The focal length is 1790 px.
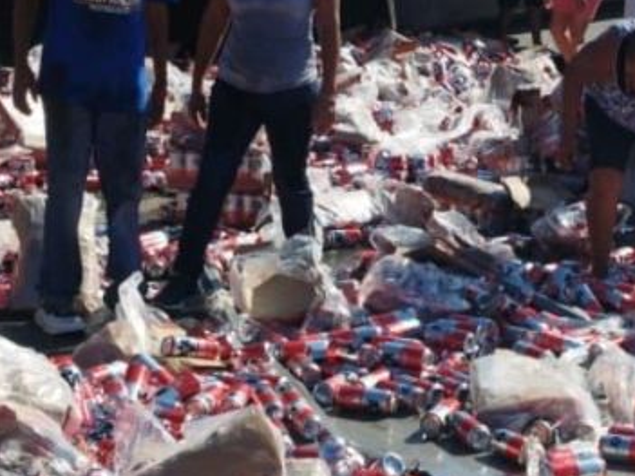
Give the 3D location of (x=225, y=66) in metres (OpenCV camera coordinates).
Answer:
(-0.39, -0.73, 7.61)

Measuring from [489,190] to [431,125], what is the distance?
2.93m

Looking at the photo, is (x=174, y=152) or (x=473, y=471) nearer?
(x=473, y=471)

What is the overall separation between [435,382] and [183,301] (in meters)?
1.52

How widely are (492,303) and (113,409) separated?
95.9 inches

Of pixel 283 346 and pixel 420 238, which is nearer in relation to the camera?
pixel 283 346

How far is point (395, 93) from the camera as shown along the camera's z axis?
1327cm

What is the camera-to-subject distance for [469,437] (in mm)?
5949

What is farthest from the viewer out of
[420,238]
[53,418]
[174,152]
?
[174,152]

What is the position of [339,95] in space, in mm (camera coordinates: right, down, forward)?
(151, -995, 12468)

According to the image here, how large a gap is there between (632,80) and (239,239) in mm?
2246

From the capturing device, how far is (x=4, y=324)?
753 centimetres

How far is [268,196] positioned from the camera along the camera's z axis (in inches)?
381

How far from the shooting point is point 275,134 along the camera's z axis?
301 inches

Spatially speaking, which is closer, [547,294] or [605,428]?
[605,428]

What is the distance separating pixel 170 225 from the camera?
32.0ft

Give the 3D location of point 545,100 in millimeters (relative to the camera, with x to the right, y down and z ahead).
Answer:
(1354, -818, 10677)

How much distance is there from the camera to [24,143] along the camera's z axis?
10606 millimetres

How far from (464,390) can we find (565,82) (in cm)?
210

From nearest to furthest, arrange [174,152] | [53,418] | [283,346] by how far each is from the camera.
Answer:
1. [53,418]
2. [283,346]
3. [174,152]

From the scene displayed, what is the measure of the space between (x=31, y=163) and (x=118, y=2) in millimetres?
4015

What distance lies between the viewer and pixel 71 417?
215 inches

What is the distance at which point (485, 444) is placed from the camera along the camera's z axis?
592cm
